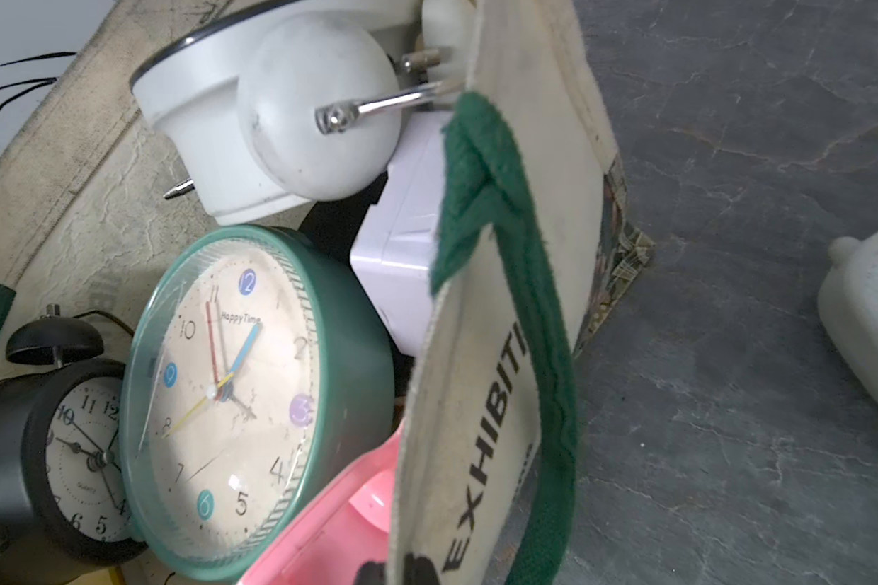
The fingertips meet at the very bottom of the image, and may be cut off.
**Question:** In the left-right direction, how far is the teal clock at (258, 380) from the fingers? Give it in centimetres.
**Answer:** Left by 4.9 centimetres.

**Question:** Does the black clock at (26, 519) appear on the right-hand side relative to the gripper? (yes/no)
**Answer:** No.

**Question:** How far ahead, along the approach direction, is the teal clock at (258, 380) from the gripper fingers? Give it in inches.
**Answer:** 3.1 inches.

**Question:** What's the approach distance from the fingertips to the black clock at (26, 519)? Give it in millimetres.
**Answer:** 58 millimetres.

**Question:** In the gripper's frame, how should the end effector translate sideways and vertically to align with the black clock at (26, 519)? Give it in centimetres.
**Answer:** Left by 13.3 centimetres, then down by 5.1 centimetres.

